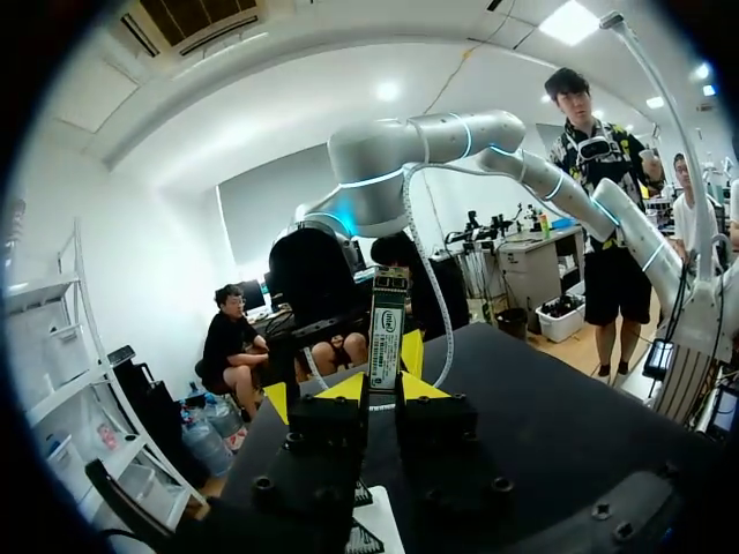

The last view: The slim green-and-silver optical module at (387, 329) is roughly 1.3 cm across.
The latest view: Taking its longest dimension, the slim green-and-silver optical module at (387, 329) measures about 5.6 cm.
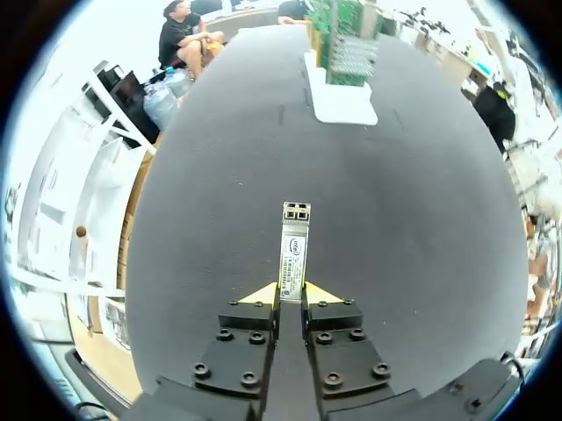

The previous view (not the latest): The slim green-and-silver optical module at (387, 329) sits 10.2 cm from the camera.
